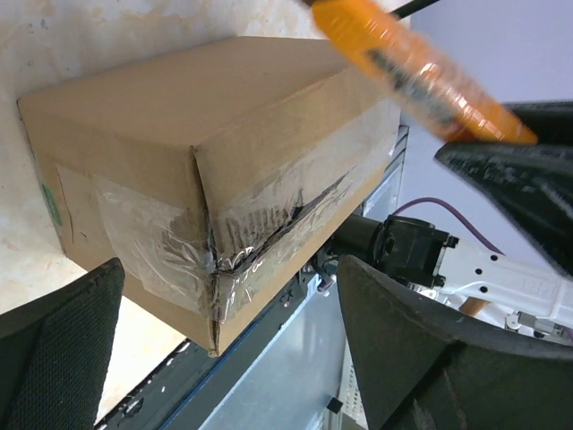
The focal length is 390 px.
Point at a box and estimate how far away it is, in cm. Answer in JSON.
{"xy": [211, 148], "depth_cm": 12.0}
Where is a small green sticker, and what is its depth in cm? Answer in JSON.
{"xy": [46, 190], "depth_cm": 20.2}
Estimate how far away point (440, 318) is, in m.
0.087
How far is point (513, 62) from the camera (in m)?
0.575
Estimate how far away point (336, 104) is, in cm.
17.8
